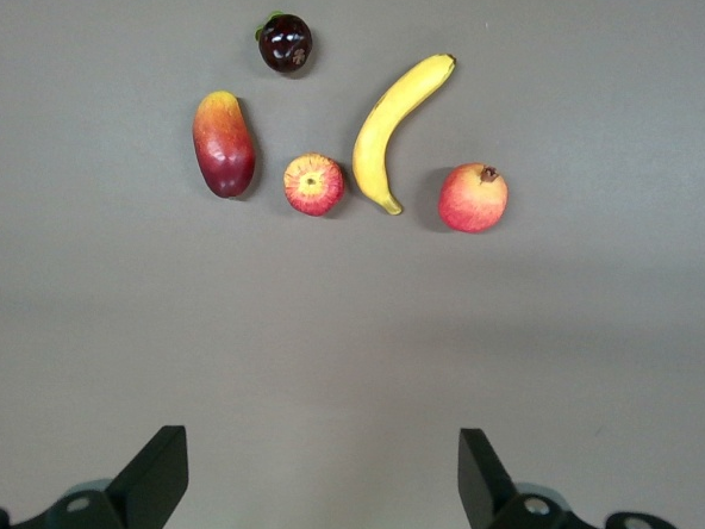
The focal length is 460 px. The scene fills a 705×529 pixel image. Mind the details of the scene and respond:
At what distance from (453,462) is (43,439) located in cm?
58.4

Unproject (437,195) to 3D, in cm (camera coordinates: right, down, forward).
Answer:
(10.6, -8.5, 57.8)

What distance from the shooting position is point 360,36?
555 mm

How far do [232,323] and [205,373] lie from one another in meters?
0.083

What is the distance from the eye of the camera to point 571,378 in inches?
23.84

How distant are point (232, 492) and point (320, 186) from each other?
1.497 feet

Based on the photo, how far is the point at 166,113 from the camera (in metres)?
0.575

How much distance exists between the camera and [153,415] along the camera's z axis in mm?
637

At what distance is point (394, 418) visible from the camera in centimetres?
62.4

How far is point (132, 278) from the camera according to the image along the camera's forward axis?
23.95 inches

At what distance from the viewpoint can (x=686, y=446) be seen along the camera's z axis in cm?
61.3

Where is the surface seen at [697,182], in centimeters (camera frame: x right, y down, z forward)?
(42.2, -10.0, 56.4)

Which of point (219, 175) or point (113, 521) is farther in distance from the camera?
point (219, 175)

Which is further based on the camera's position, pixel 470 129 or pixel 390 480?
pixel 390 480

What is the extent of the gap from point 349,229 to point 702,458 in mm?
569

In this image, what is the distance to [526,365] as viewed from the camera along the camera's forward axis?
0.606 m

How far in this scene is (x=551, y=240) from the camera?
581mm

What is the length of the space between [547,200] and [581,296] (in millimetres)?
131

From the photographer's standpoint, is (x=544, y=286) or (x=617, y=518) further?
(x=544, y=286)

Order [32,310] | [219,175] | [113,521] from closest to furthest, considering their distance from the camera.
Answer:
[113,521], [219,175], [32,310]

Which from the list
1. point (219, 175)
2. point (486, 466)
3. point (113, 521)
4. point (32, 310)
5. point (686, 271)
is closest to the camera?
point (113, 521)

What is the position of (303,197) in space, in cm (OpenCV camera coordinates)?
(-5.5, -7.5, 52.1)

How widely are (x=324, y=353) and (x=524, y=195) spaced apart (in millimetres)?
325
